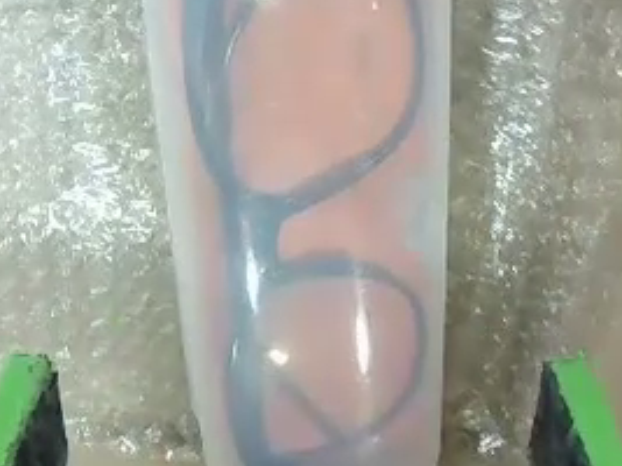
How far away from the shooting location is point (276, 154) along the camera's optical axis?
180 mm

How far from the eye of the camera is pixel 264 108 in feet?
0.577

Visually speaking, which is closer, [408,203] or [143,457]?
[408,203]

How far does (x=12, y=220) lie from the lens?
0.214m

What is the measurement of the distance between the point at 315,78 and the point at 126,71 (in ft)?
0.167

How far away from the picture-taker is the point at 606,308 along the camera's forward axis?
0.634 feet

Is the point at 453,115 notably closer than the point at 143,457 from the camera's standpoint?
Yes

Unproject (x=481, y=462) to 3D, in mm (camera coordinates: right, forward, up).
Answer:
(47, 228, -65)

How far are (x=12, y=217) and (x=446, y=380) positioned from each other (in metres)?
0.122

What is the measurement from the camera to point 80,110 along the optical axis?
20.0cm

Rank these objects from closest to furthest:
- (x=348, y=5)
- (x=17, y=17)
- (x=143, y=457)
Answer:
(x=348, y=5) < (x=17, y=17) < (x=143, y=457)

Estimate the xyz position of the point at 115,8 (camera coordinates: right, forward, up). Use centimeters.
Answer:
(-4.6, 18.9, 5.2)

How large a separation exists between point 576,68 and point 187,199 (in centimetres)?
9.2

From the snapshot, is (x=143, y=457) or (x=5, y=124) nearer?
(x=5, y=124)

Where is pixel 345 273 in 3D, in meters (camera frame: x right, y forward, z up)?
(0.008, 0.189, -0.009)

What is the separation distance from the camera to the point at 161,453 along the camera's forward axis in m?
0.234

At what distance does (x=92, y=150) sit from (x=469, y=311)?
0.103 meters

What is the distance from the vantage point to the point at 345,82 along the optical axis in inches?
6.86

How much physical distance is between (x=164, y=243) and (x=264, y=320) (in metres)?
0.040

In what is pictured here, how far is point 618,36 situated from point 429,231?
2.40 inches

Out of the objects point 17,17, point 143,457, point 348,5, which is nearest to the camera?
point 348,5

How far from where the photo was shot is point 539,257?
0.199 metres

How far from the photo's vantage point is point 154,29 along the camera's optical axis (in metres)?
0.173
